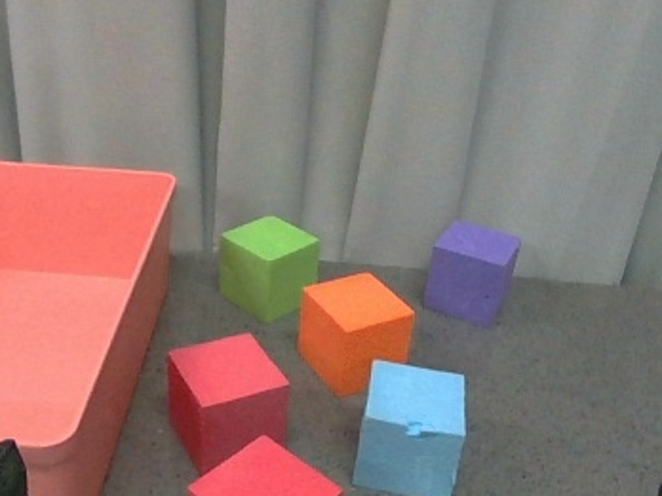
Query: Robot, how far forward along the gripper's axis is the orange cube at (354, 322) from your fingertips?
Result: 38.5 centimeters
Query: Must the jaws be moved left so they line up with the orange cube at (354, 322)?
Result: Nope
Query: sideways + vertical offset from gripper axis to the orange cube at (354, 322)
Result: Right: 5.1 centimeters, then down: 19.3 centimeters
